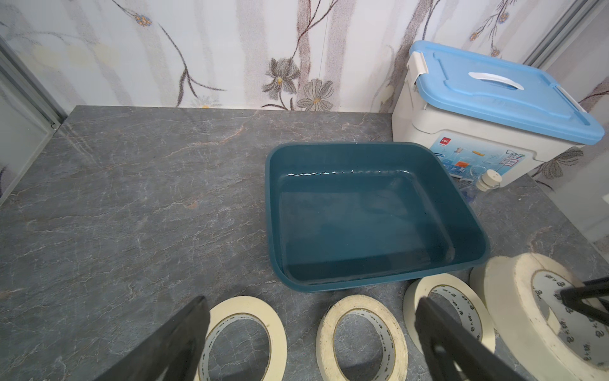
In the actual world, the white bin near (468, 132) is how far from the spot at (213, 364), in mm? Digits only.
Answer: 541
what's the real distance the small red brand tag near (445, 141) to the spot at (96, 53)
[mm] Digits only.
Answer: 718
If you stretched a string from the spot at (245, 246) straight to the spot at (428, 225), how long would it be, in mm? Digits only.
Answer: 346
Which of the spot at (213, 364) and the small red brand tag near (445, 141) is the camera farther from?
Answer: small red brand tag near (445, 141)
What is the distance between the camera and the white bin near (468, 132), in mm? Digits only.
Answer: 408
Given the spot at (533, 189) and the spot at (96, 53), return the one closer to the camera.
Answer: spot at (96, 53)
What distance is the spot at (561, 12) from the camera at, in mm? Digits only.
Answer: 528
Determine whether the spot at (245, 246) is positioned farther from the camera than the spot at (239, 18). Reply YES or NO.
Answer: NO
